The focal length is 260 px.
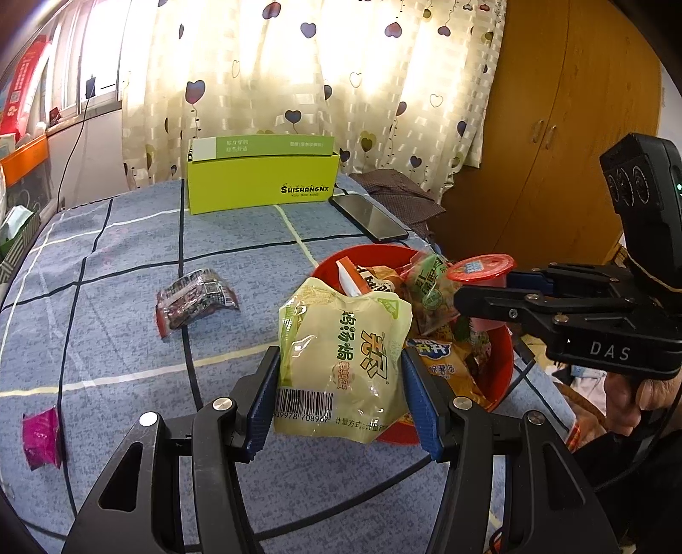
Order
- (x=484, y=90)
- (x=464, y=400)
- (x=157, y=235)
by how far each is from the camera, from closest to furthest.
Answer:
(x=464, y=400) < (x=157, y=235) < (x=484, y=90)

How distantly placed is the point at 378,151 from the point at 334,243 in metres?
0.61

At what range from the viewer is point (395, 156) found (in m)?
0.89

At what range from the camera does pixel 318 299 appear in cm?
11.8

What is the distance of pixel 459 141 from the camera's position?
2.696ft

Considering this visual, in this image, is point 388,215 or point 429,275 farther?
point 388,215

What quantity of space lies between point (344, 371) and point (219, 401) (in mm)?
48

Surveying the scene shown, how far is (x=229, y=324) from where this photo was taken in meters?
0.25

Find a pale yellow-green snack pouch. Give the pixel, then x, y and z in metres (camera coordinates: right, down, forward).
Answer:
[341, 353], at (0.001, 0.027, 0.102)

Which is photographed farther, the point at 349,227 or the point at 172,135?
the point at 172,135

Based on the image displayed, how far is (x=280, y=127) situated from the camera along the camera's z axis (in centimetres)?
62.9

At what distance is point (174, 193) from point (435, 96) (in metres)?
0.85

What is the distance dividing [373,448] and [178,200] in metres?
0.49

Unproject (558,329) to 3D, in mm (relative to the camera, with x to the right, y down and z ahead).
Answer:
(92, 18, 80)

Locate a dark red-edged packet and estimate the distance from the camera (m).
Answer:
(194, 298), 0.235 m

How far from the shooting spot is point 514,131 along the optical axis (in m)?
0.68

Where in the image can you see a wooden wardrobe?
[554,128]

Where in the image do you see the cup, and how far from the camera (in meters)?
(481, 272), 0.142 meters

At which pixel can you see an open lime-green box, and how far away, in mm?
[264, 183], 410 mm

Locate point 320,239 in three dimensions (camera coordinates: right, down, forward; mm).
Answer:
(-27, -69, 386)

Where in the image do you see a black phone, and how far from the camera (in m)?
[368, 217], 0.454 m

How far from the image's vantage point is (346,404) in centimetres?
9.3

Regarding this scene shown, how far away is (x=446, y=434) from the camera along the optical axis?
2.61 inches
